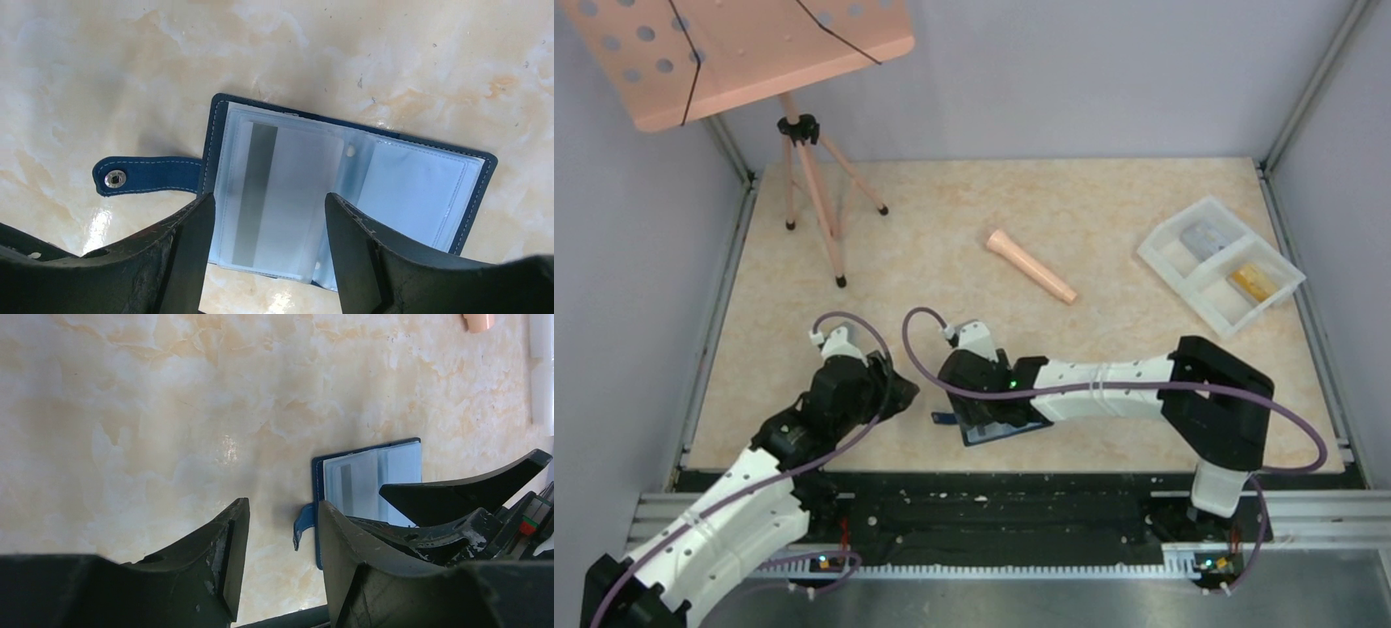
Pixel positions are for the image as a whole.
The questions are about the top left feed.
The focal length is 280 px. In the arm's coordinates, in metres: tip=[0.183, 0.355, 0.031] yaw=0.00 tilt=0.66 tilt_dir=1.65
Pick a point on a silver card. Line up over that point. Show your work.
Silver card: at (281, 190)
Spot straight below the gripper: (270, 191)
Error right in the image ≈ 0.005 m
Error up in the image ≈ 0.002 m
Image right, in the arm's axes = (cos(yaw), sin(yaw)) = (cos(0.00), sin(0.00)) = (1.000, 0.000)
Image up, in the arm's axes = (-sin(yaw), cos(yaw)) = (0.000, 1.000)
Move = error right × image right + error up × image up = 0.005 × (1.000, 0.000) + 0.002 × (0.000, 1.000) = (0.005, 0.002) m
Target = tip + move = (0.183, 0.355) + (0.005, 0.002) = (0.188, 0.357) m
Length of the move = √(0.005² + 0.002²) = 0.005 m
Lined up already (within 0.02 m)? 0.005 < 0.02, so yes
